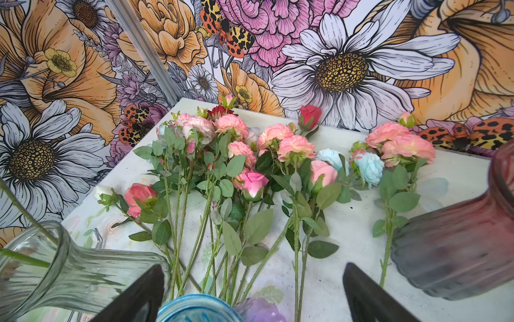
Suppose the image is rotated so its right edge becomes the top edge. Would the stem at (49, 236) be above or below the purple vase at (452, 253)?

below

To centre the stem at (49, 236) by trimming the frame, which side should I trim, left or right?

right

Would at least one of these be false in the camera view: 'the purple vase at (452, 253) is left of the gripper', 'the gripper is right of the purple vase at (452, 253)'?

yes

